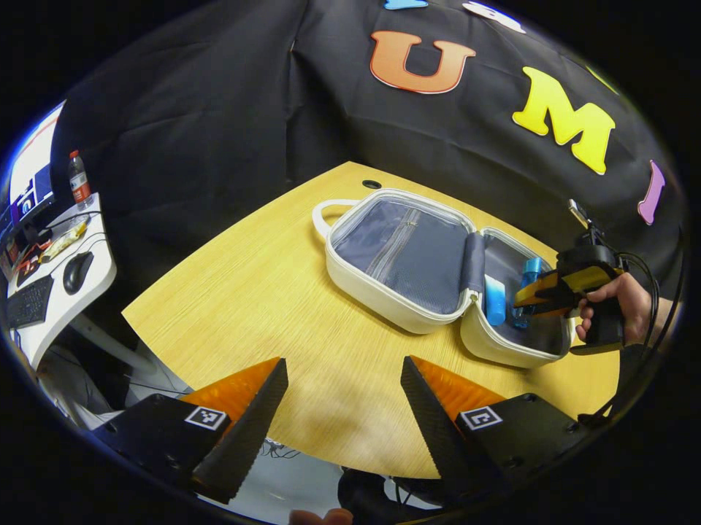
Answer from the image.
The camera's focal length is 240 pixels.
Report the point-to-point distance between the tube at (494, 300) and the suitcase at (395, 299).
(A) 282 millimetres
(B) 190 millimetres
(B)
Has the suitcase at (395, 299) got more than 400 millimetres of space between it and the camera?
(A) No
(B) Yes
(A)
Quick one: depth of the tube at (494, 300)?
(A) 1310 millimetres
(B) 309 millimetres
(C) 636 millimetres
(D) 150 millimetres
(B)
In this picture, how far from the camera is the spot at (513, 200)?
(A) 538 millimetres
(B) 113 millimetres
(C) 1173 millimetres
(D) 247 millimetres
(A)
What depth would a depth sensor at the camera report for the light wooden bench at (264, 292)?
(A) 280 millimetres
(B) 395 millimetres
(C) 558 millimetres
(A)
